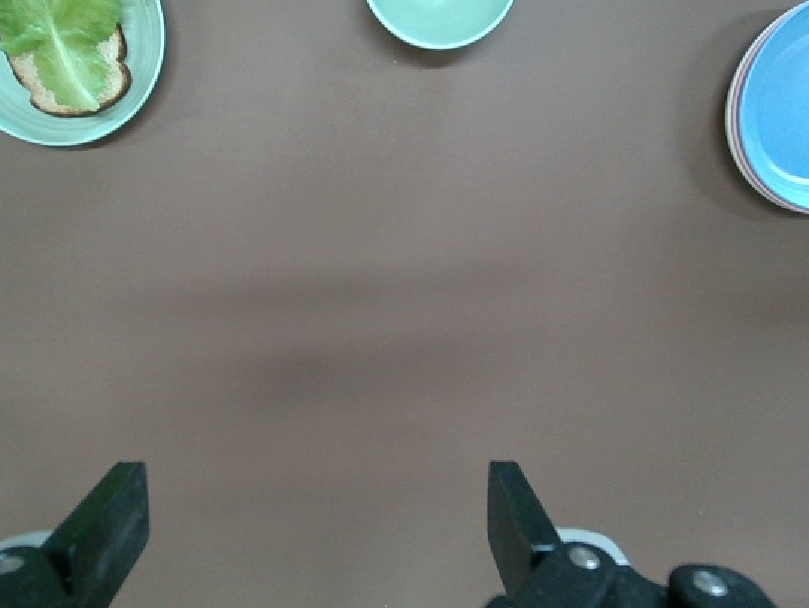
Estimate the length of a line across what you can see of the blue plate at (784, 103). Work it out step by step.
Physical span ~ 15.9 cm
Opposite edges: (783, 21), (783, 199)
Apparent span = 199 - 21 = 178 px
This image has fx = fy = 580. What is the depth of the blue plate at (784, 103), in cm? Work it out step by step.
Depth = focal length * physical span / apparent span = 580 * 15.9 / 178 = 51.8 cm
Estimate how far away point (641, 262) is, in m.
0.570
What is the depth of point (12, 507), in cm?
60.5
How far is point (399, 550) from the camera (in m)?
0.617
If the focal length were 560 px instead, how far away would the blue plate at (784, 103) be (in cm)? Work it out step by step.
Depth = focal length * physical span / apparent span = 560 * 15.9 / 178 = 50.0 cm
